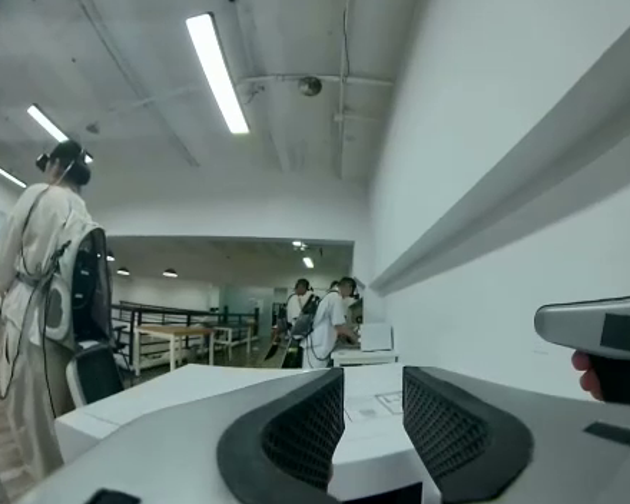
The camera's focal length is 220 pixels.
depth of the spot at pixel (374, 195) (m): 2.4
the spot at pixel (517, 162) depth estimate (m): 0.4
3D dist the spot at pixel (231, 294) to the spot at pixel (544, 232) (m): 5.7
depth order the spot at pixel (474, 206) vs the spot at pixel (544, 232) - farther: spot at pixel (474, 206)
